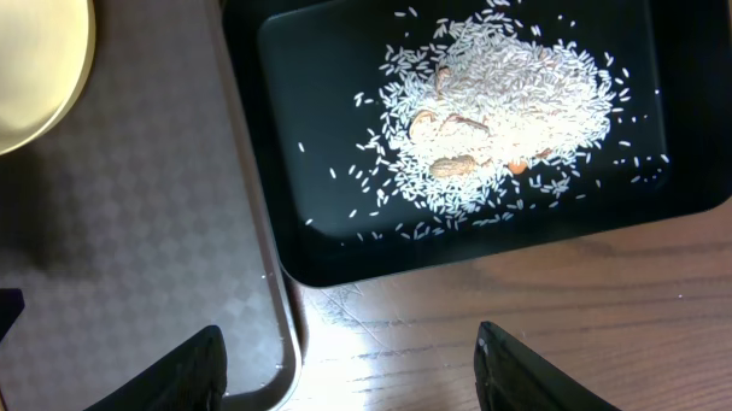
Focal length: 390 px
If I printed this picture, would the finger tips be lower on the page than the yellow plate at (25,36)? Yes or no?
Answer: yes
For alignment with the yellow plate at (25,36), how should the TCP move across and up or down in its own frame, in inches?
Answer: 8.6 in left, 2.8 in up
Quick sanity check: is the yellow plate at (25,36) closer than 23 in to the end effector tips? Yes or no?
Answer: yes
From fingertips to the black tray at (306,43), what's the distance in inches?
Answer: 8.7 in
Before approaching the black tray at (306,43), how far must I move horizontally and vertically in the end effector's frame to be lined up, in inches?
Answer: 1.0 in left, 2.6 in up
